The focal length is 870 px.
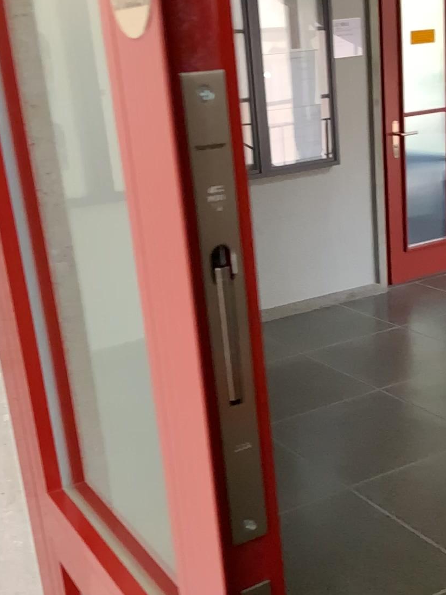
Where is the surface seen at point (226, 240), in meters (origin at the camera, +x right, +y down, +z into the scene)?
(0.00, -0.04, 0.55)

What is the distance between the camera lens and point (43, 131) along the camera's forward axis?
3.68 feet

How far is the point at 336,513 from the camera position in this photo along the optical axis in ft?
9.91

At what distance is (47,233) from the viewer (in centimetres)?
108

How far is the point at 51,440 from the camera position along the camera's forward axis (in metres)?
1.03

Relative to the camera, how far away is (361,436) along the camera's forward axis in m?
3.60

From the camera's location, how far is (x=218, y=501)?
1.97 ft

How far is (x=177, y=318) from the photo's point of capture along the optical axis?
1.85ft

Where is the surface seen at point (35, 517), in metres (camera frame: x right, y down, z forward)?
(-0.22, 0.26, 1.03)

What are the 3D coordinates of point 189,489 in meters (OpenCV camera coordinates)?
(-0.02, 0.13, 0.61)

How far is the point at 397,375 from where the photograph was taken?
4230 millimetres

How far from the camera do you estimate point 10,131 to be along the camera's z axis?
973 mm

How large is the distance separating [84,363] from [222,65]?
692 mm

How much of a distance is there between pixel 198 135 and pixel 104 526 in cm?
57
